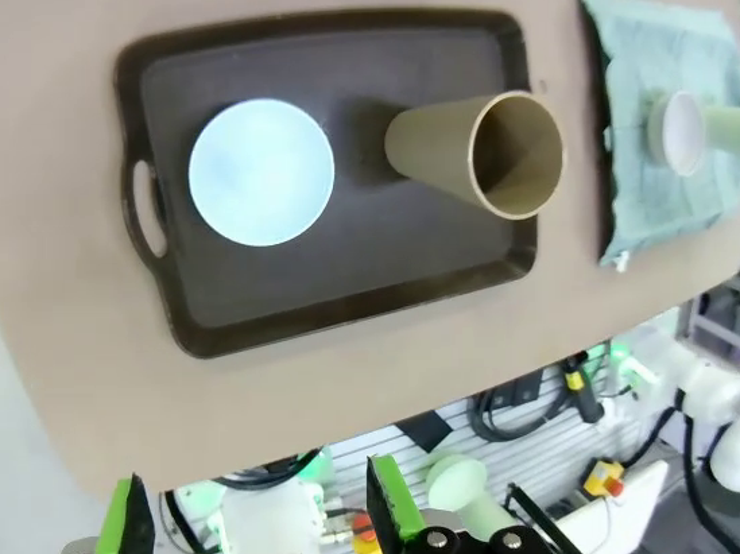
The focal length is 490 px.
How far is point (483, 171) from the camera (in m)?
0.389
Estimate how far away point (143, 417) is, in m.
0.482
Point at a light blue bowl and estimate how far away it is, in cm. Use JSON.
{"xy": [262, 166], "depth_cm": 37.3}
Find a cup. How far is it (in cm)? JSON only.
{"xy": [489, 150], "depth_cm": 38.0}
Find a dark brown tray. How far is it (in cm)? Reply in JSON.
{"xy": [394, 244], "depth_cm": 47.6}
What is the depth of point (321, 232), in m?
0.454
